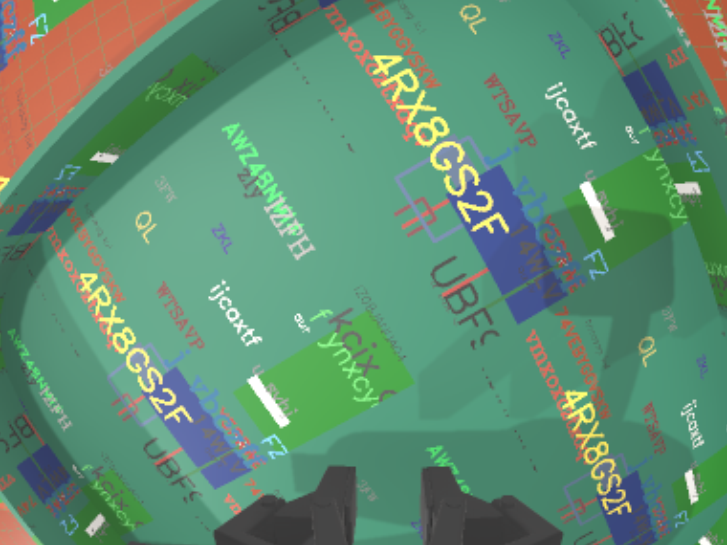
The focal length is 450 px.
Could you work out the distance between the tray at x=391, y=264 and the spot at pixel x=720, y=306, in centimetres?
Around 13cm
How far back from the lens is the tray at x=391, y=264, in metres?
Around 0.15m
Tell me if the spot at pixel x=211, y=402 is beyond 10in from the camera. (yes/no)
No
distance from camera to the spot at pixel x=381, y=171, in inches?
Around 6in
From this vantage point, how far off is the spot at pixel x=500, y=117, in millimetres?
Around 137mm
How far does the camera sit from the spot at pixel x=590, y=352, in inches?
Around 6in
